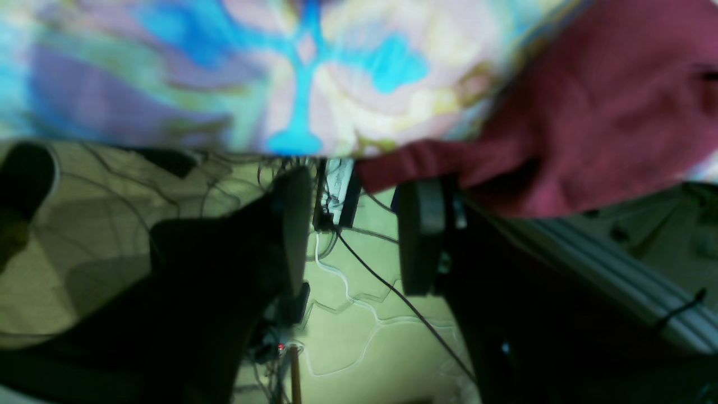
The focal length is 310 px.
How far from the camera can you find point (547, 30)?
7.9cm

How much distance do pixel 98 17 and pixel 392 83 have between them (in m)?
0.058

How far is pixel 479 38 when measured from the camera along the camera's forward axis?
77mm

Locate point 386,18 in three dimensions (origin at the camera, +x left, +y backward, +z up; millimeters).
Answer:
(-5, -67, 41)

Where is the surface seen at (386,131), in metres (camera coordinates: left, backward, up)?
(-0.006, -0.081, 0.020)

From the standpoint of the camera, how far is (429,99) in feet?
0.266

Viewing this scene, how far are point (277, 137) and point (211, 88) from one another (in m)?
0.016

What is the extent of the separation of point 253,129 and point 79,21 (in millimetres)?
33

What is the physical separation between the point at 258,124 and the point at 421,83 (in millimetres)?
42

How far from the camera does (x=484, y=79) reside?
0.271ft

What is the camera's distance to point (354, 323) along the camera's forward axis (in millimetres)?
1256

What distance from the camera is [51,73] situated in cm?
5.1

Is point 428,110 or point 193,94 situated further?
point 428,110

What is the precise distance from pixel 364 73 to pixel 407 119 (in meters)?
0.017

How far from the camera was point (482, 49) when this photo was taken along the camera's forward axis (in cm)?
7.9

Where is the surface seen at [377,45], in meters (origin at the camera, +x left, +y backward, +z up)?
(-0.003, -0.069, 0.036)

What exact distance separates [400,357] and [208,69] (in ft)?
5.236

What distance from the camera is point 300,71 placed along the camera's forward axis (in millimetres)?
67

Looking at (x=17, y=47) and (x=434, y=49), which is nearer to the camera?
(x=17, y=47)

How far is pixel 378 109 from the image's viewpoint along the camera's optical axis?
0.077m

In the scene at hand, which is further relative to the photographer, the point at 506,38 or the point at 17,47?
the point at 506,38
